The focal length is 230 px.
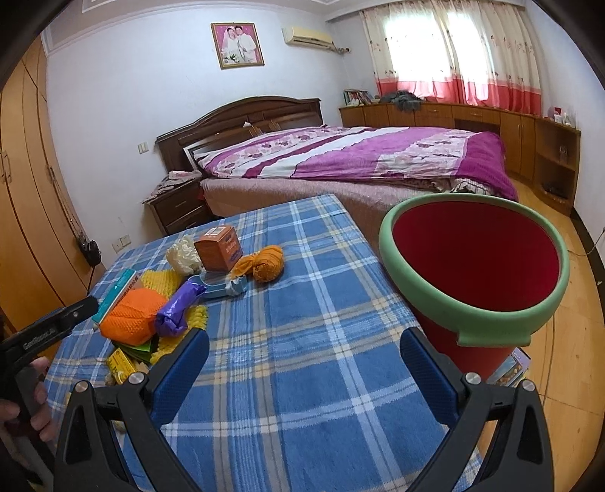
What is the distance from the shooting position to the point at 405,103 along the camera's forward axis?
221.1cm

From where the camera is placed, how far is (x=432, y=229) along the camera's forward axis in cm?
32.1

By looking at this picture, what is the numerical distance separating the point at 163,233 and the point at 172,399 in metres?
2.010

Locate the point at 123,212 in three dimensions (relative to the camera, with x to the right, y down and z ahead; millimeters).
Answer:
(-1536, -428, 1505)

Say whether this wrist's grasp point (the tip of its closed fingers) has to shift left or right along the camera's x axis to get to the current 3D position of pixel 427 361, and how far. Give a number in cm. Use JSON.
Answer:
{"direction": "right", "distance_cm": 4.8}

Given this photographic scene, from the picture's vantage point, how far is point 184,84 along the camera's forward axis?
147.3 cm

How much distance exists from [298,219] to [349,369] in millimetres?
287

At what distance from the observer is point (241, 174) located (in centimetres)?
137.4

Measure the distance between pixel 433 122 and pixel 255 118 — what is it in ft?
6.946

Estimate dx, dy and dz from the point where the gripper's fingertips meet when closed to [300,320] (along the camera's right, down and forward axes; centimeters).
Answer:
(-0.4, 1.6, 8.2)

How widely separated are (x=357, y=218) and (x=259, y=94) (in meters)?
2.232

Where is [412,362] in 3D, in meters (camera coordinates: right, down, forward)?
(0.050, 0.046, 0.092)

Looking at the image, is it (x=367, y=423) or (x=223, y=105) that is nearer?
(x=367, y=423)

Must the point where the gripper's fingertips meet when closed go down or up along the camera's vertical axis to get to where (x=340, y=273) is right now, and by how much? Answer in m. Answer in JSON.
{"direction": "up", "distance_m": 0.026}

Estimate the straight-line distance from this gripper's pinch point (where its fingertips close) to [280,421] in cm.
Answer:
7.6

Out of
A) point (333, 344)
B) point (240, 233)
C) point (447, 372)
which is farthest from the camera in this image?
point (240, 233)

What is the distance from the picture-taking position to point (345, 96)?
2910mm

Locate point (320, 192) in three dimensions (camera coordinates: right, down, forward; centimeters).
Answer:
(6.5, -27.2, 86.1)

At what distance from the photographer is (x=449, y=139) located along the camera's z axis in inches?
39.91

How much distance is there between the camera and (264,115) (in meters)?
2.136

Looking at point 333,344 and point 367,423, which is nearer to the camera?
point 367,423

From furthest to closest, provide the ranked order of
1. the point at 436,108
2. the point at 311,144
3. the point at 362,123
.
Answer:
the point at 362,123 > the point at 436,108 > the point at 311,144

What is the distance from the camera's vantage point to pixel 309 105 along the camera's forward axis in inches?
98.20

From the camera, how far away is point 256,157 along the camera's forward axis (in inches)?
65.73

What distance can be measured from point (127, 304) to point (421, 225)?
1.323 ft

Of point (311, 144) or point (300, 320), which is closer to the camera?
point (300, 320)

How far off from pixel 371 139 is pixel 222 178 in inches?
42.90
